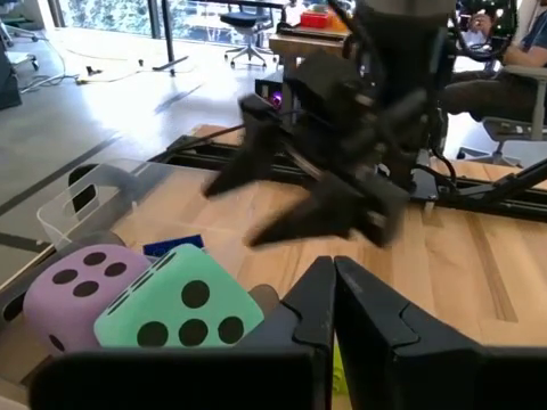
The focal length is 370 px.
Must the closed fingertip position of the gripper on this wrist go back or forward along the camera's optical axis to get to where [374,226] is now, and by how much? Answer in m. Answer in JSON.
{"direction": "forward", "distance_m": 0.148}

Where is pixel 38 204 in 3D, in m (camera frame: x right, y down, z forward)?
(-1.227, -0.002, 2.022)

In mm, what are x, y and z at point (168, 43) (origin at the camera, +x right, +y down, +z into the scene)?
(-1140, -1755, 4121)

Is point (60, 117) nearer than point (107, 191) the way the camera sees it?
No

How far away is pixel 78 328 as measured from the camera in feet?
0.89

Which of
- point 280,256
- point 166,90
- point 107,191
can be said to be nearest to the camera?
point 280,256

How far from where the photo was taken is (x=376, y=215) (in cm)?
24.7

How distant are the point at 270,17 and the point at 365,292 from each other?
4225mm

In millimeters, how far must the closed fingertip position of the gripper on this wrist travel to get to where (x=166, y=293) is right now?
145

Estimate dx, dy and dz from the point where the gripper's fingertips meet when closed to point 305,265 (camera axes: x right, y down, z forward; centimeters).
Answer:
(2.0, 5.2, 32.5)

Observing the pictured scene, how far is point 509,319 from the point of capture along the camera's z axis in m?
0.37

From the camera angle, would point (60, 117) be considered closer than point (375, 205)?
No

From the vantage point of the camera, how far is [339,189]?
25.2 cm

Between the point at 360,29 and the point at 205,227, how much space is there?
12.31 inches

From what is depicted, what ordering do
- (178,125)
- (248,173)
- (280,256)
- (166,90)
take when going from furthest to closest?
(166,90)
(178,125)
(280,256)
(248,173)

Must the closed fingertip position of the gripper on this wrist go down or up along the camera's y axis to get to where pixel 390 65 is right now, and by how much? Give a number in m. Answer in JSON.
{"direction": "up", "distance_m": 0.127}

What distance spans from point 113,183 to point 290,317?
0.49m

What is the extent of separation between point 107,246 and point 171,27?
438.1 centimetres

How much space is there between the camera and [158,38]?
4.51 metres

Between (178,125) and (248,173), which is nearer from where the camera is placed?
(248,173)

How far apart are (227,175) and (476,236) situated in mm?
367

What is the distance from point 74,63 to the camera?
13.083 ft

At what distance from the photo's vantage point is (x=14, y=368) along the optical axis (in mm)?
291

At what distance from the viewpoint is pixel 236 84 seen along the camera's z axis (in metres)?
3.81

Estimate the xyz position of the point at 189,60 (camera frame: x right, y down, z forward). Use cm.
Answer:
(-96.7, -167.8, 439.2)

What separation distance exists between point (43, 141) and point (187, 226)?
2.62 meters

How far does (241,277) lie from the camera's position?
417 millimetres
